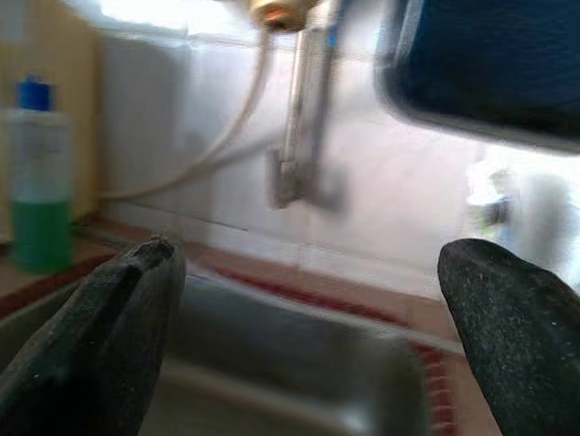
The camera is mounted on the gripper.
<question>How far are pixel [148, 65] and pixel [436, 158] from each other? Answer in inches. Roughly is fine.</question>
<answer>16 in</answer>
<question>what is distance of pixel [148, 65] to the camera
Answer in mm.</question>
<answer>539 mm</answer>
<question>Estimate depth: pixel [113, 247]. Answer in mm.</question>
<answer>521 mm</answer>
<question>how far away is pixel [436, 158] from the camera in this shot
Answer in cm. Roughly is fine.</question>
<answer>48 cm</answer>
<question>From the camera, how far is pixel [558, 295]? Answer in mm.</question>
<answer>70 mm</answer>
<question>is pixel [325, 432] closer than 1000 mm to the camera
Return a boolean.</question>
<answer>True</answer>
